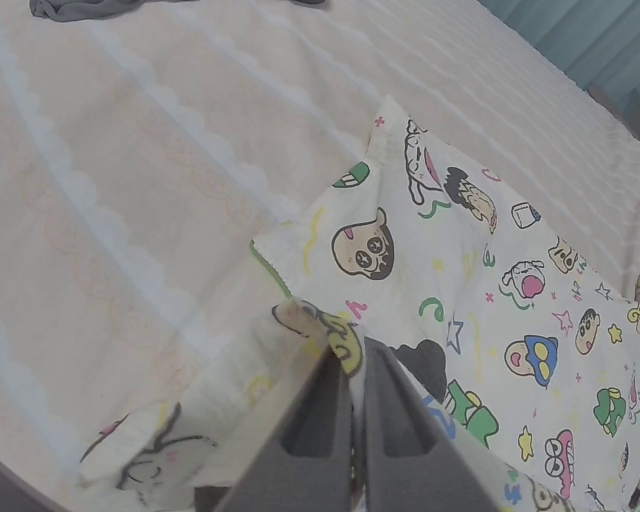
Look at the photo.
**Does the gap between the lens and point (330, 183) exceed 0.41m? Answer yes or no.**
No.

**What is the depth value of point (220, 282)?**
Somewhere near 0.145m.

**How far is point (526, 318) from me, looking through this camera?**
That's 0.197m.

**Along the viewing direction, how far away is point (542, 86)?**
Roughly 0.490m.

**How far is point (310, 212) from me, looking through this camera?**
The depth is 0.172m.

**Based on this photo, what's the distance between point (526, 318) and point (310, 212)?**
Somewhere around 0.181m.

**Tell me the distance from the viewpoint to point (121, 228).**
0.136m, roughly.

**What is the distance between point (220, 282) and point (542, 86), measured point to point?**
0.767m

